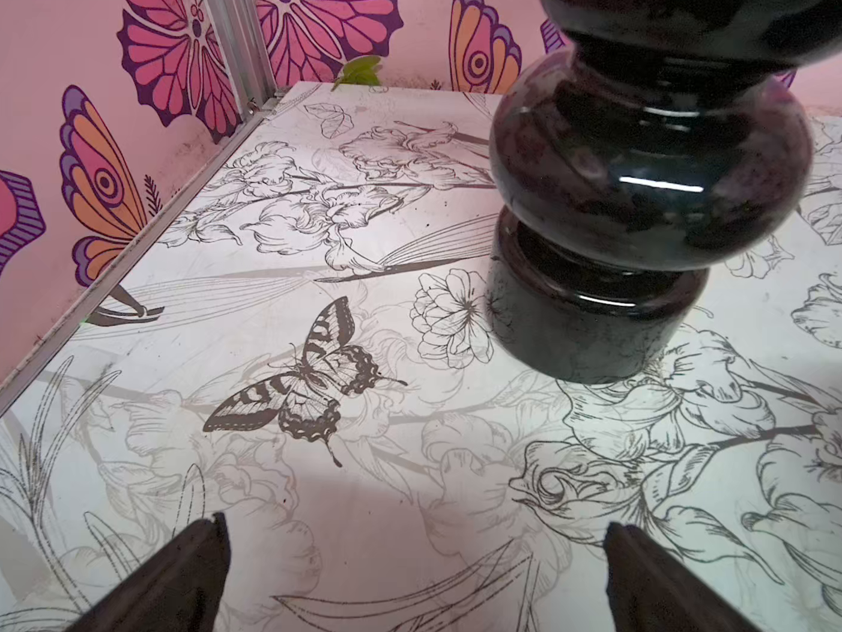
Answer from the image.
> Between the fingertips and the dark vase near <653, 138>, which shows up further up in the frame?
The dark vase near <653, 138>
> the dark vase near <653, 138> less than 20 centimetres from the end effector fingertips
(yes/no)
Yes
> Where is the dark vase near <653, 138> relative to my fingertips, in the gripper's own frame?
6.9 centimetres to the right, then 7.8 centimetres up, then 6.3 centimetres forward
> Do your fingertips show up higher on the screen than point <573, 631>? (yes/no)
Yes
